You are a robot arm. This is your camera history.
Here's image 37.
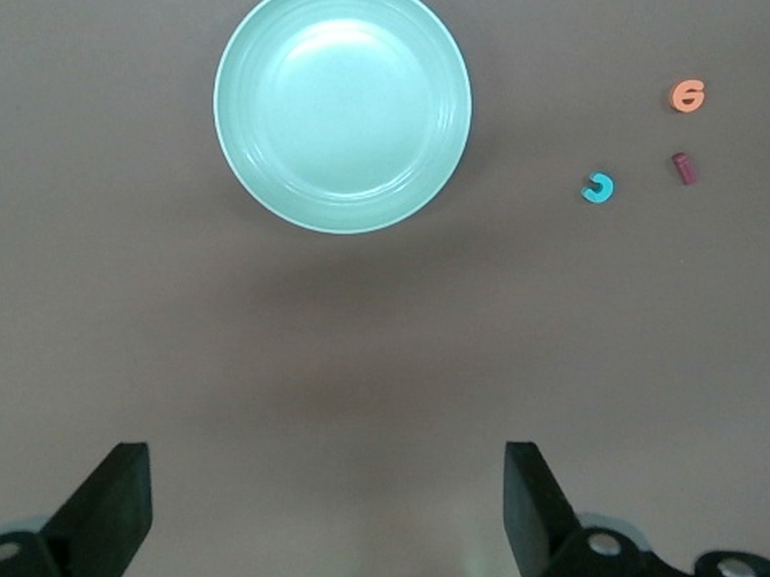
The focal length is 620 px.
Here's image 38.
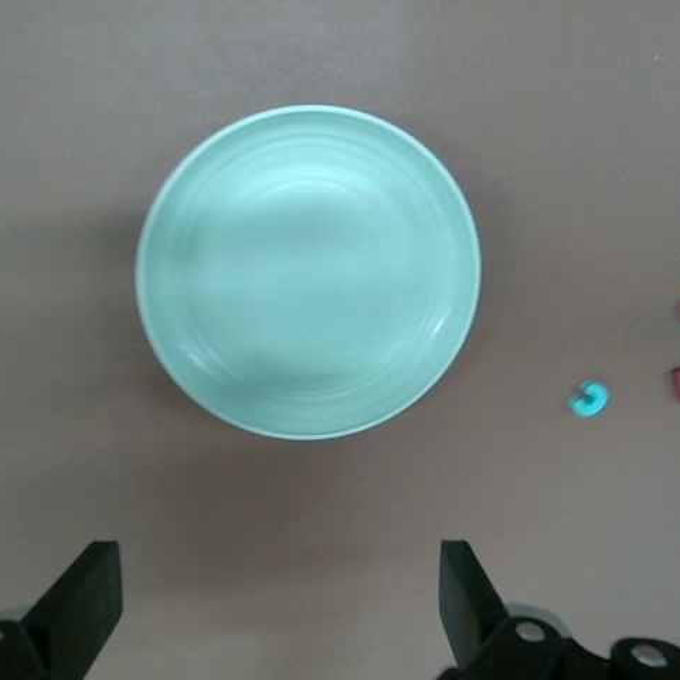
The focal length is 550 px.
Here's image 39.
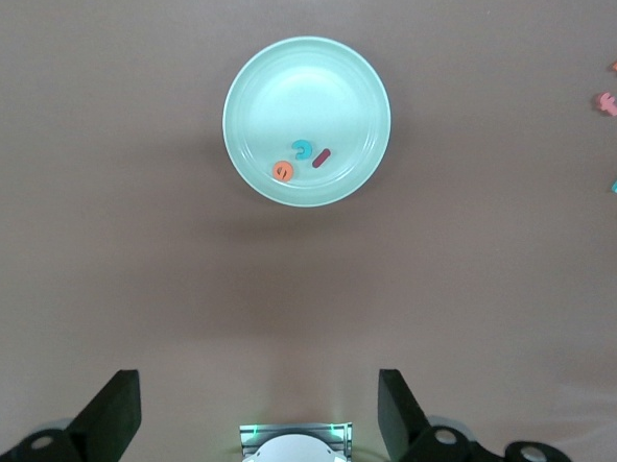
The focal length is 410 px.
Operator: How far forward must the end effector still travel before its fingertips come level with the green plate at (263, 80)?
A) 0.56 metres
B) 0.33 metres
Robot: B
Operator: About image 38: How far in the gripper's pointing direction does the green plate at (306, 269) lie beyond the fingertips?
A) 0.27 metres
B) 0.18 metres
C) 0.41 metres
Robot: B
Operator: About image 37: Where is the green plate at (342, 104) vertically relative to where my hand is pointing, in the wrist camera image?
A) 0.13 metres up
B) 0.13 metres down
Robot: A
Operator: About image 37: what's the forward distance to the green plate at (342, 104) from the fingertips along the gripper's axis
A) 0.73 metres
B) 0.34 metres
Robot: B
